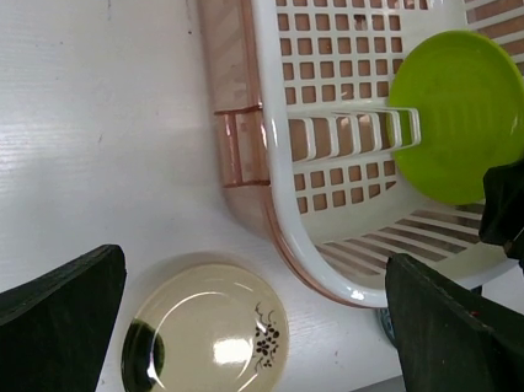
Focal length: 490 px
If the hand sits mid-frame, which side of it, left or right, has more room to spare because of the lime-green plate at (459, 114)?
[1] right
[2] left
2
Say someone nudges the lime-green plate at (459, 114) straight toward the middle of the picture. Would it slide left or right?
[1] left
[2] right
1
